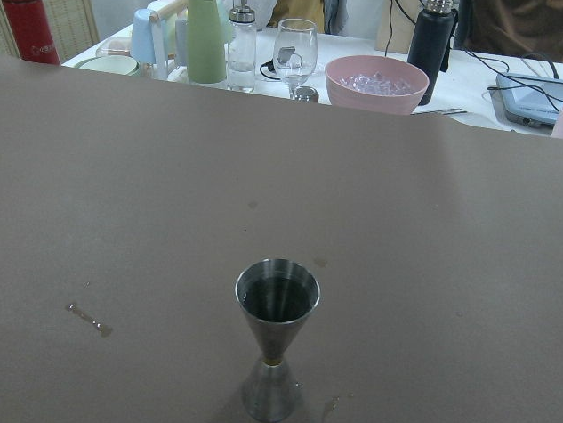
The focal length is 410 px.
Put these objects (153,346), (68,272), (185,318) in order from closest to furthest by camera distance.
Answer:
(153,346) → (185,318) → (68,272)

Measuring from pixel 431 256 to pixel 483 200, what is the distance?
13.0 cm

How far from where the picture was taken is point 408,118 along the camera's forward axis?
25.23 inches

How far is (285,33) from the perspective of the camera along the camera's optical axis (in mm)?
694

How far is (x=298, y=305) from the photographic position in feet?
0.817

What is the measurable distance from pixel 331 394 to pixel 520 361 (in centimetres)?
15.9

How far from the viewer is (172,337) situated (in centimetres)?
33.4

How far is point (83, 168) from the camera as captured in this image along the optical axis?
1.654 ft

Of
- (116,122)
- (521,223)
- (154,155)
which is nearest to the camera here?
(521,223)

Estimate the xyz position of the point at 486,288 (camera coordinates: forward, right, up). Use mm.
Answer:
(388, 192, -73)

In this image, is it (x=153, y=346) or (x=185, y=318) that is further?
(x=185, y=318)

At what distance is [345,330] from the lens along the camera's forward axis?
34.6 cm

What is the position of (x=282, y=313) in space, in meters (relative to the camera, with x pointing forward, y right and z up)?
(0.257, 0.001, -0.063)

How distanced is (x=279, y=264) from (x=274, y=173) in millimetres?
281

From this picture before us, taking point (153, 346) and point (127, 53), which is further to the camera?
point (127, 53)

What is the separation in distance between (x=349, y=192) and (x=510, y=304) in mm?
203

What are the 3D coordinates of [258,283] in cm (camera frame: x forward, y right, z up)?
(24.9, -1.4, -4.3)

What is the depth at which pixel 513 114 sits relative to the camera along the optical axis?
0.866 m

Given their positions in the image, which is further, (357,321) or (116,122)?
(116,122)

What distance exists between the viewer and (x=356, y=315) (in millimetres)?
358

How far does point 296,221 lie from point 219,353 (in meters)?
0.173

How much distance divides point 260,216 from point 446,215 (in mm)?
211

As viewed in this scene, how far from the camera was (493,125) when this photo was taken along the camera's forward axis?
0.819 meters
